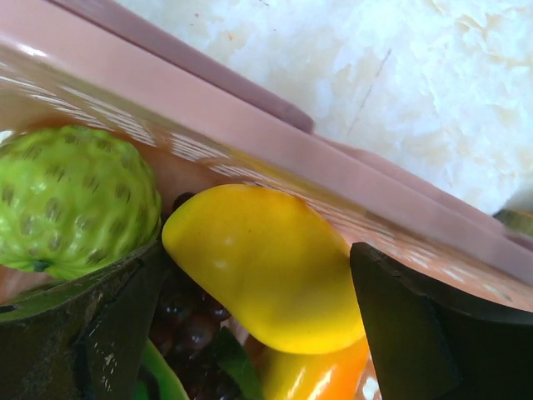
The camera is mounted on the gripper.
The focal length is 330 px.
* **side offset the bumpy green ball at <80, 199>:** 6.9 cm to the left.
